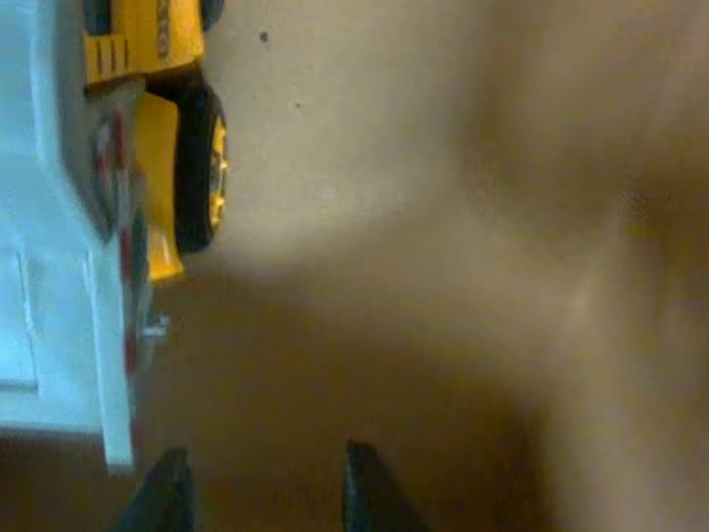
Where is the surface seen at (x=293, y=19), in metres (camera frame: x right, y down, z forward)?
(-0.013, -0.051, 0.126)

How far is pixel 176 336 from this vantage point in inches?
6.08

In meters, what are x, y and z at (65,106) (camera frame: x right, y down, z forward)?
(-0.033, -0.018, 0.065)

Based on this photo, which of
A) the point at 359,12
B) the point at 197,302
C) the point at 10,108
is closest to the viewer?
the point at 10,108

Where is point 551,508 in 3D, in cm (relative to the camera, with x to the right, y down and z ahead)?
(5.1, 6.4, 17.2)

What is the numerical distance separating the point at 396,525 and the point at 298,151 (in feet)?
0.291

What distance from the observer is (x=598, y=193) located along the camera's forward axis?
0.498ft

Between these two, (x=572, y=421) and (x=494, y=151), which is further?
(x=572, y=421)

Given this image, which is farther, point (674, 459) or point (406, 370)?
point (406, 370)

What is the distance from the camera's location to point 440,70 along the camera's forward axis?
0.442 feet

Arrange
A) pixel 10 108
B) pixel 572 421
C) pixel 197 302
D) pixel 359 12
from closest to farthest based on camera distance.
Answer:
pixel 10 108
pixel 359 12
pixel 197 302
pixel 572 421

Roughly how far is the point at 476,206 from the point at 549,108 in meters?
0.026

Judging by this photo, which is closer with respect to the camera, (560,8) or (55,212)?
(55,212)

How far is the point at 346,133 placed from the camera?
0.452 feet

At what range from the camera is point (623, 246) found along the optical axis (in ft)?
0.514

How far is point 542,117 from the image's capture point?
142 millimetres

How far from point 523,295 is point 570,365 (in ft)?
0.080

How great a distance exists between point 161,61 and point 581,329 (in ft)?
0.402

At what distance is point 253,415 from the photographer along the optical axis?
0.550ft

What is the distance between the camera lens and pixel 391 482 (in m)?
0.082

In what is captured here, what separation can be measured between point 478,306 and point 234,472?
8.3 centimetres

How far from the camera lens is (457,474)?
7.23 inches

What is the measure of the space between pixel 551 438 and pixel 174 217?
0.122m
